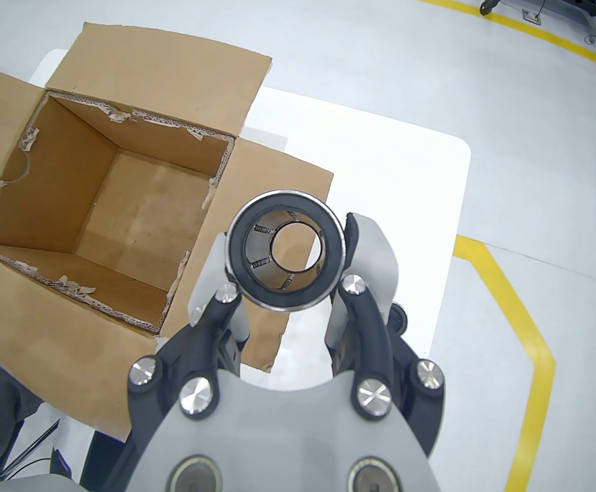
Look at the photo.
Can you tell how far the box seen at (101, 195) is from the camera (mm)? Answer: Somewhere near 420 millimetres.
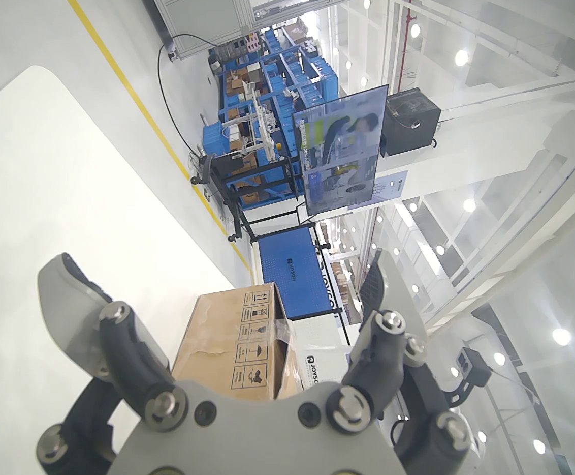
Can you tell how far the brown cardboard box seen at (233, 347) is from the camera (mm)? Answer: Somewhere near 349 millimetres.
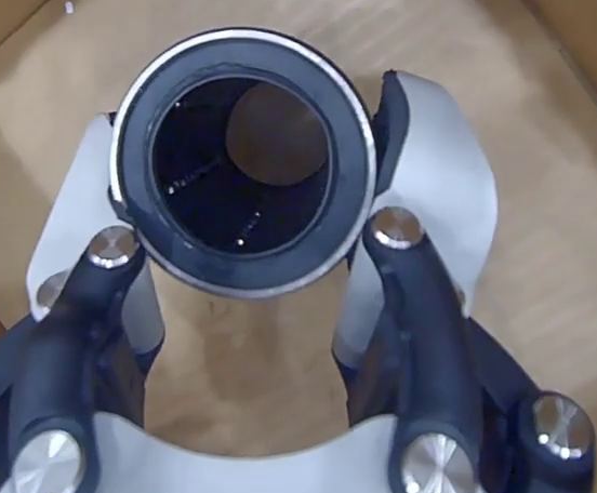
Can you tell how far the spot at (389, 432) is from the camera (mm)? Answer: Somewhere near 72 millimetres.
